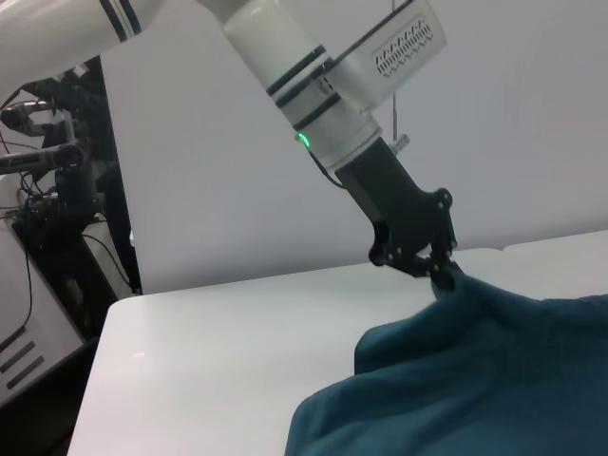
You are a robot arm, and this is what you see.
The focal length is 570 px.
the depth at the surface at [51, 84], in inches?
47.2 in
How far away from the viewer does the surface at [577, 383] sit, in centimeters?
53.8 cm
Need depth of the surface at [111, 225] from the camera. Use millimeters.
1437 mm
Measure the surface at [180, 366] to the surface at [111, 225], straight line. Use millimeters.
892 mm
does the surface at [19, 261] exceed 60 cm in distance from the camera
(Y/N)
Y
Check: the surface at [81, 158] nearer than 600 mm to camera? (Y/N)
N
